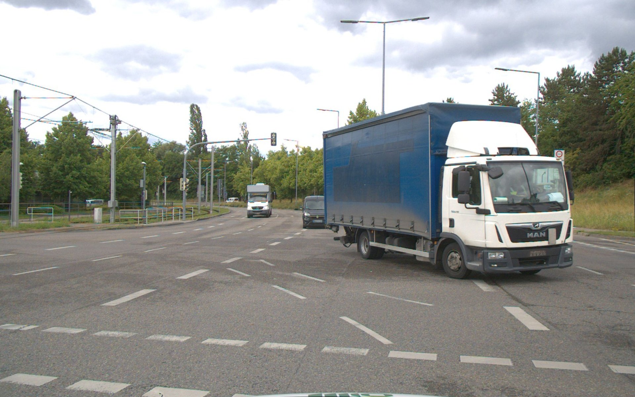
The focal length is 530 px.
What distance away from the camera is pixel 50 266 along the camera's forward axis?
13502 millimetres

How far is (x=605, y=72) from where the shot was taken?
53.7 meters

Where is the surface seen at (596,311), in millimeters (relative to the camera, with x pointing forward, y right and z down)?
(7789, 3996, 1618)

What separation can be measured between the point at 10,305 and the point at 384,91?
24.6m

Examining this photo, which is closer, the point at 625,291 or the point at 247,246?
the point at 625,291

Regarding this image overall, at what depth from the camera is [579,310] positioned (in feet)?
25.7

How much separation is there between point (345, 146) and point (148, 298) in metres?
8.47

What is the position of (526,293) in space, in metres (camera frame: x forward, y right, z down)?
(9.38, 3.57, 1.65)

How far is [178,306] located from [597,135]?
181 ft

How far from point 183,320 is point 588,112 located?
5728cm

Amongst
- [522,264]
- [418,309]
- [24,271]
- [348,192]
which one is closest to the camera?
[418,309]

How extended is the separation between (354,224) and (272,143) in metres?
27.3

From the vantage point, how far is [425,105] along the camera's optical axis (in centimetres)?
1241

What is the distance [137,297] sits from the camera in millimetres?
8940

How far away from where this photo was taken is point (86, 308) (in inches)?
314

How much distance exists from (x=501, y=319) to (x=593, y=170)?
54216 mm

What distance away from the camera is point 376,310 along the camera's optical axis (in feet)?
26.2

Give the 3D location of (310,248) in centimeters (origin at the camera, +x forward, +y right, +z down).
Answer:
(1888, -44, 180)

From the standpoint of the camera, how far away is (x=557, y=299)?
8861 millimetres

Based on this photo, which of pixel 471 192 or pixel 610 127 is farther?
pixel 610 127

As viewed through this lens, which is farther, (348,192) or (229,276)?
(348,192)

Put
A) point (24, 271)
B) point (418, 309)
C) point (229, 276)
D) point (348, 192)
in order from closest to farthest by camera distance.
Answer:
point (418, 309) < point (229, 276) < point (24, 271) < point (348, 192)

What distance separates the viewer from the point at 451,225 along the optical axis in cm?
1124
